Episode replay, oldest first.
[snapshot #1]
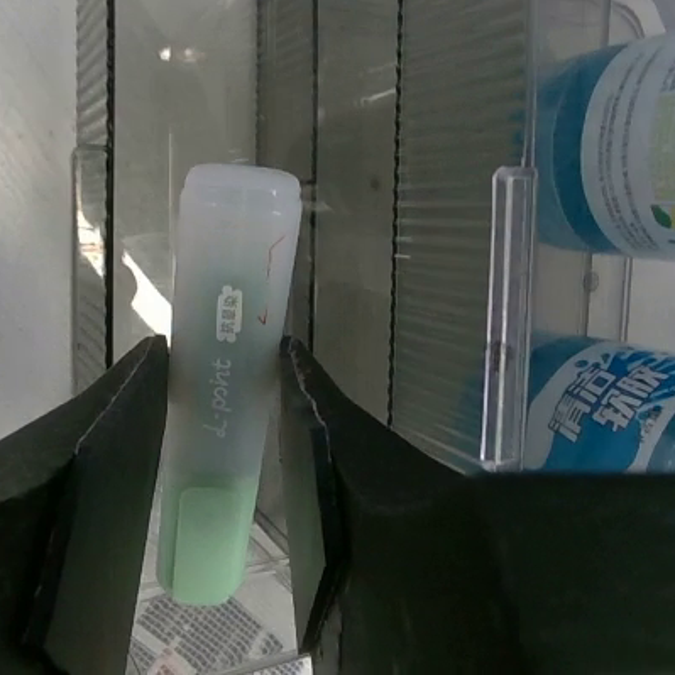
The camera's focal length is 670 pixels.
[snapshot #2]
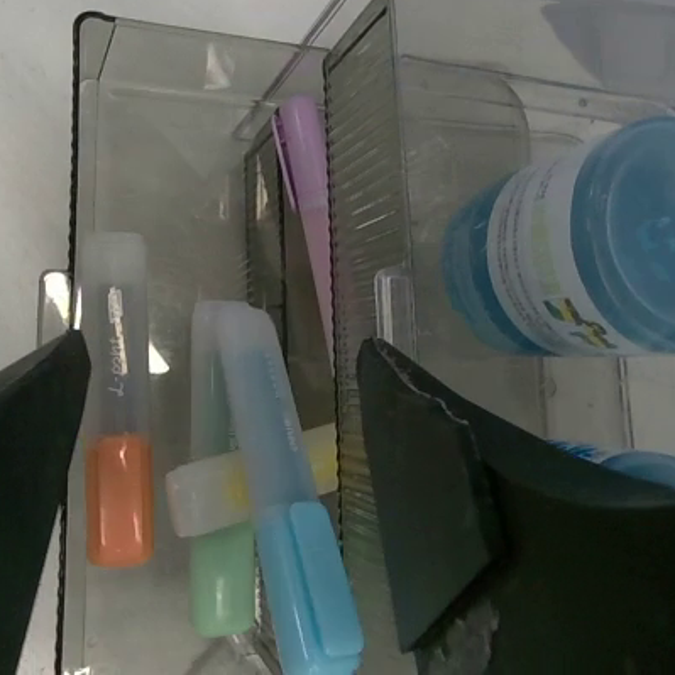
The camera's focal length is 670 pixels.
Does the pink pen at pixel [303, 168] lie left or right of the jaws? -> right
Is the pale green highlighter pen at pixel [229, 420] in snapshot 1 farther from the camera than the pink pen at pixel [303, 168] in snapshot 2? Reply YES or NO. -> NO
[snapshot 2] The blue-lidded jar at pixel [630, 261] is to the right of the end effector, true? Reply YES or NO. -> YES
